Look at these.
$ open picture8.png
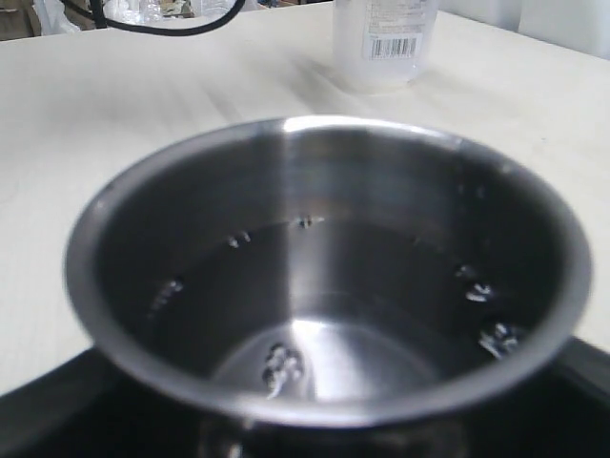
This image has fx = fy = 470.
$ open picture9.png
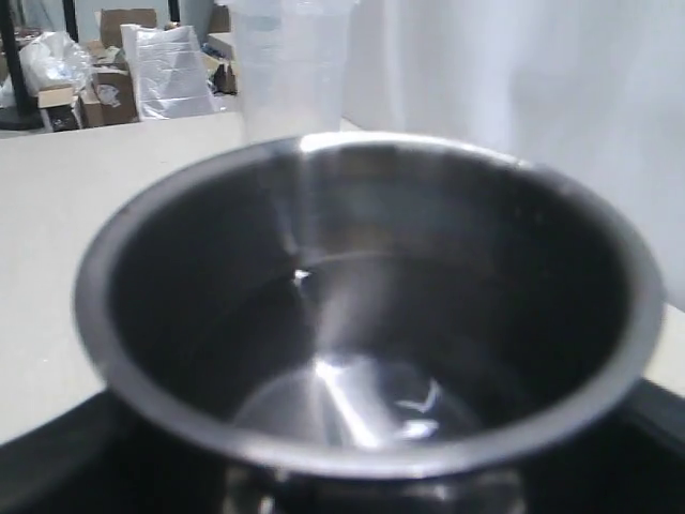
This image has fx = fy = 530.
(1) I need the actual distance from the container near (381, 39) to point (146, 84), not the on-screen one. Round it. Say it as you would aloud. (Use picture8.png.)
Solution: Eighteen centimetres.
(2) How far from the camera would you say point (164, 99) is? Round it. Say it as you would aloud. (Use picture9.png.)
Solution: Two hundred seventy-eight centimetres.
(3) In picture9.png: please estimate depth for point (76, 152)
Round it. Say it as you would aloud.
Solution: Fifty-four centimetres.
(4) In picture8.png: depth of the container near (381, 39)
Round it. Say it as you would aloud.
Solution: Thirty-one centimetres.
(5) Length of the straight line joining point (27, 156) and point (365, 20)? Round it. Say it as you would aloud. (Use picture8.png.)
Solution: Twenty-two centimetres.
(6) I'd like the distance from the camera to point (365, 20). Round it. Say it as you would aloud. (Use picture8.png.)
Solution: Thirty centimetres.
